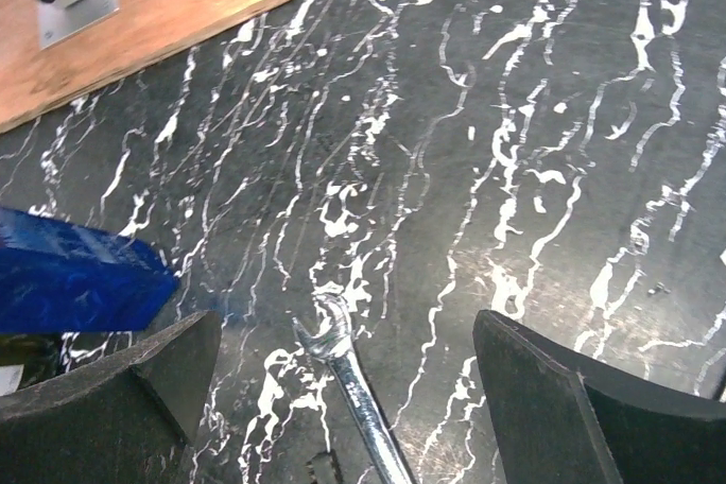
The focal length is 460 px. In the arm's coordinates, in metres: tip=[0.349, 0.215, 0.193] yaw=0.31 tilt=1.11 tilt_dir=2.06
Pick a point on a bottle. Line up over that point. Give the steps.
Bottle: at (12, 272)
Going straight down, the gripper lands at: (423, 333)
Error right in the picture ≈ -0.212 m
Error up in the picture ≈ 0.033 m
Picture right, in the arm's axes = (cos(yaw), sin(yaw)) = (cos(0.31), sin(0.31)) = (0.952, 0.305)
Picture up, in the arm's axes = (-sin(yaw), cos(yaw)) = (-0.305, 0.952)
Move = error right · picture right + error up · picture up = -0.212 · (0.952, 0.305) + 0.033 · (-0.305, 0.952) = (-0.212, -0.033) m
Target = tip + move = (0.349, 0.215) + (-0.212, -0.033) = (0.137, 0.182) m
Length of the move = √((-0.212)² + (-0.033)²) = 0.215 m
Lined up to begin with (within 0.02 m)? 0.215 ≥ 0.02, so no
